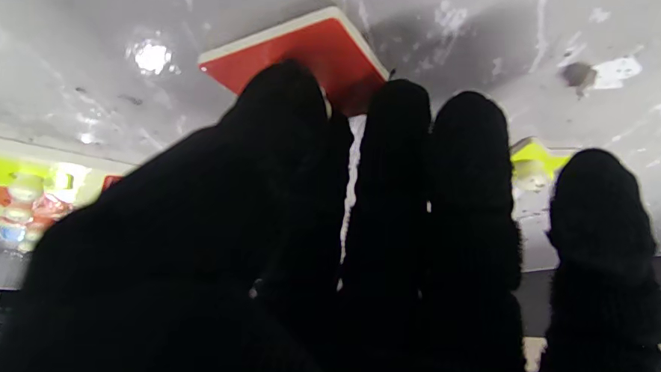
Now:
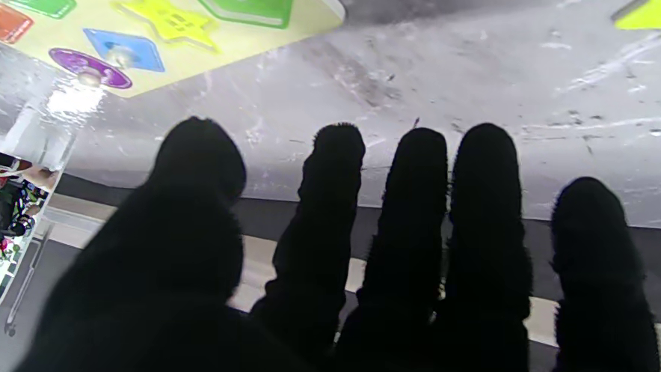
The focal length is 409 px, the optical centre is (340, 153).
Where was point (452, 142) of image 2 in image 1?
hidden
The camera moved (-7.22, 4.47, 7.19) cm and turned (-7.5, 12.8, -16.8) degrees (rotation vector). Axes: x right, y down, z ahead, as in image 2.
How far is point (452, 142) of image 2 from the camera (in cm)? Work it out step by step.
Match in image 1: hidden, so can't triangulate
Estimated depth ≈ 27.7 cm
